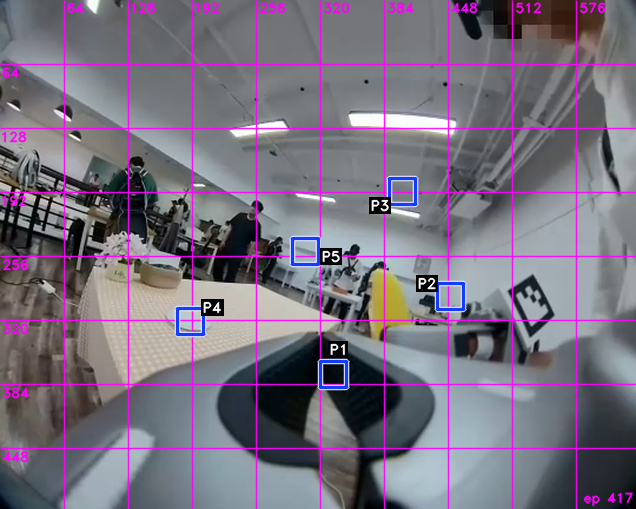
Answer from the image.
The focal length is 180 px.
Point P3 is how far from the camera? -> The distance between the lens and point P3 is 13.3 ft.
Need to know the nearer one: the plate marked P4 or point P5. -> Looking at the plate marked P4 and point P5, what sits nearer the lens is the plate marked P4.
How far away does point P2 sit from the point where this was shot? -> From where the picture was taken, point P2 is about 12.4 ft away.
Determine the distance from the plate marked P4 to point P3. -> A straight line from the plate marked P4 to point P3 would be 15.5 ft long.
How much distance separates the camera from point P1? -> In camera coordinates, point P1 has a depth of 0.3 ft.
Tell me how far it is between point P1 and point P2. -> The Euclidean distance from point P1 to point P2 measures 16.5 ft.
